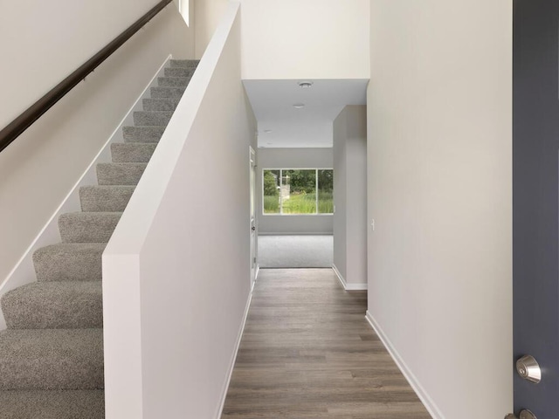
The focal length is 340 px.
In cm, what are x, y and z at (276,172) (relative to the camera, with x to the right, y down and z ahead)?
(-10, -119, 1083)

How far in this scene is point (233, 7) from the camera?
3.01m

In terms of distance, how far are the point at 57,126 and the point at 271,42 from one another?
2.06 metres

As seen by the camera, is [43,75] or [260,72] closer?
[43,75]

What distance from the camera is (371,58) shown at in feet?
10.6

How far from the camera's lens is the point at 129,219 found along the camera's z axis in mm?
956

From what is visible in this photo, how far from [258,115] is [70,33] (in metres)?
2.97

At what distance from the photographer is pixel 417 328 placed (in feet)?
7.27

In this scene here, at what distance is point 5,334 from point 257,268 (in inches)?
156

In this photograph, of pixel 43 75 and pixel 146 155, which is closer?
pixel 43 75

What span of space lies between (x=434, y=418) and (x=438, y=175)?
4.61 feet

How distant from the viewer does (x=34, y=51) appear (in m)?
1.93

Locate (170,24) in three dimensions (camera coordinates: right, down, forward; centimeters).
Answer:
(-146, -250, 455)

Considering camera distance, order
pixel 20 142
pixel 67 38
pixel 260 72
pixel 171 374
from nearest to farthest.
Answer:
pixel 171 374, pixel 20 142, pixel 67 38, pixel 260 72

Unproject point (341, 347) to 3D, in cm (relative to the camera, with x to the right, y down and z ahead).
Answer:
(53, 118, 288)

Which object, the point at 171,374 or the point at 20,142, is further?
the point at 20,142

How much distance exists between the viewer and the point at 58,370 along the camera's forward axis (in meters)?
1.39

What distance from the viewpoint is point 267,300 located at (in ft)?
13.6

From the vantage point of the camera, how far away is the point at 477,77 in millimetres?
1526

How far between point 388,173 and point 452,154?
3.44ft

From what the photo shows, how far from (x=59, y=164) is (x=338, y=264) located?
13.4 feet

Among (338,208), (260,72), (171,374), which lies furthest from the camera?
(338,208)

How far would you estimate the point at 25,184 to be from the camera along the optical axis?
1882mm
